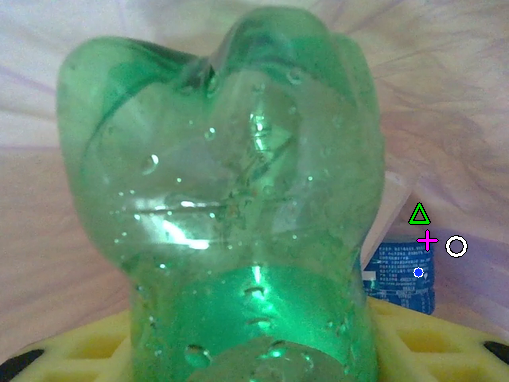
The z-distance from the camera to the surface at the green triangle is 19.6 centimetres.
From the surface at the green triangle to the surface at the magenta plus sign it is 1.8 centimetres.
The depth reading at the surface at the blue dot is 18.0 centimetres.
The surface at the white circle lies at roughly 18.1 centimetres from the camera.
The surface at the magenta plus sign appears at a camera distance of 18.9 centimetres.
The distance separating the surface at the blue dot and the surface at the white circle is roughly 2.7 centimetres.
